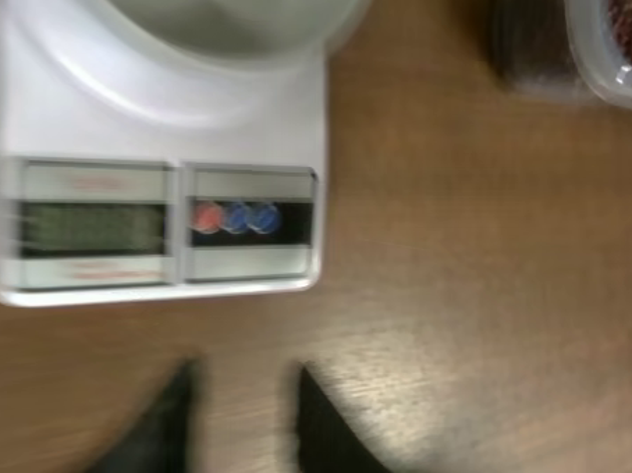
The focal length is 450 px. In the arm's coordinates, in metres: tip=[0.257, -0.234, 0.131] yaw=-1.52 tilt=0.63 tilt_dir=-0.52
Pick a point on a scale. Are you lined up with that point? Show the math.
Scale: pixel (151, 152)
Going straight down, the gripper lands at: (149, 307)
Offset right in the picture ≈ -0.004 m
Offset up in the picture ≈ 0.071 m
Picture right, in the arm's axes = (cos(yaw), sin(yaw)) = (cos(-1.52), sin(-1.52)) = (0.051, -0.999)
Picture up, in the arm's axes = (-sin(yaw), cos(yaw)) = (0.999, 0.051)
Move = offset right × picture right + offset up × picture up = -0.004 × (0.051, -0.999) + 0.071 × (0.999, 0.051) = (0.071, 0.008) m
Goal = tip + move = (0.257, -0.234) + (0.071, 0.008) = (0.328, -0.226) m
Length of the move = √(0.071² + 0.008²) = 0.071 m
Lined up (within 0.02 m)? 0.071 ≥ 0.02, so no
